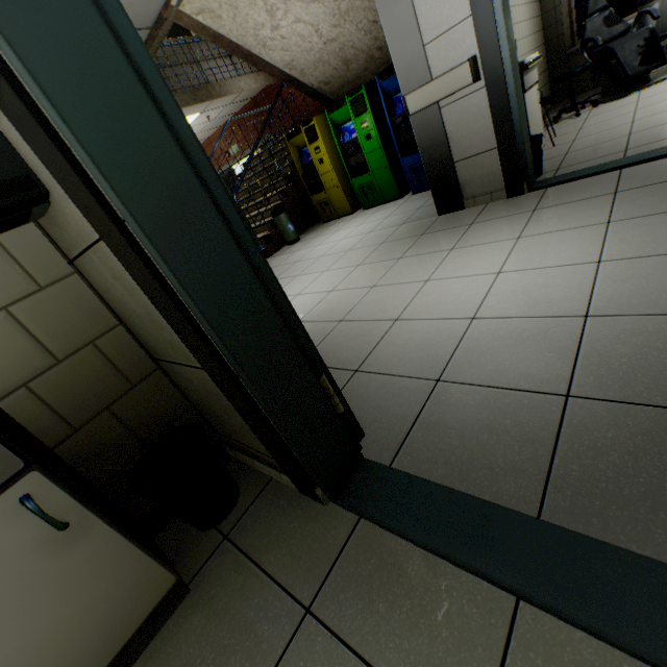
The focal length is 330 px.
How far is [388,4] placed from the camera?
9.15 feet

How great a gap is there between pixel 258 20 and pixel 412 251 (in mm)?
3821

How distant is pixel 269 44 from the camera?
15.2 feet

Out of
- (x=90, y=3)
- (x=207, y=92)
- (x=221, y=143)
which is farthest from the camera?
(x=221, y=143)

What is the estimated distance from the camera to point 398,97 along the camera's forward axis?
452 centimetres

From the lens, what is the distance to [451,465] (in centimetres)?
118

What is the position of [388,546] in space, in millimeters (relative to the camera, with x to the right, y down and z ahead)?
(171, 668, 1045)

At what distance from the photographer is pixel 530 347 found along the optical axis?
148 cm

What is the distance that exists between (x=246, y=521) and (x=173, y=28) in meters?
14.3

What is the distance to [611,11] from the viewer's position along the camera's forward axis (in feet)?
15.4

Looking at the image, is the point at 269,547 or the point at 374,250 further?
the point at 374,250

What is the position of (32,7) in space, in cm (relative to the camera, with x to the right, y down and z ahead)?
(-56, -61, 62)

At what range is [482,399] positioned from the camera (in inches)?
53.4

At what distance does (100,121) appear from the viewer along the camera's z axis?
0.70 m

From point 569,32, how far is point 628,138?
4360mm

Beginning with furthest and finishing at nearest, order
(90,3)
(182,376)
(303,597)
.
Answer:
(182,376), (303,597), (90,3)

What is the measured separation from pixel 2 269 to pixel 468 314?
6.74 feet

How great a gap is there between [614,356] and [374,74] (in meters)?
5.89

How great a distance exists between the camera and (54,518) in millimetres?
882

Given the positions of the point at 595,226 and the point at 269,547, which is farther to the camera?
the point at 595,226

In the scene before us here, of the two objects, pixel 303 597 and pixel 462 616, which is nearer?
pixel 462 616

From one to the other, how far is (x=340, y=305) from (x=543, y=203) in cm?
185

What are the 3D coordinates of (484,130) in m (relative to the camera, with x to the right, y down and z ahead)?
(1.34, -1.81, 2.97)
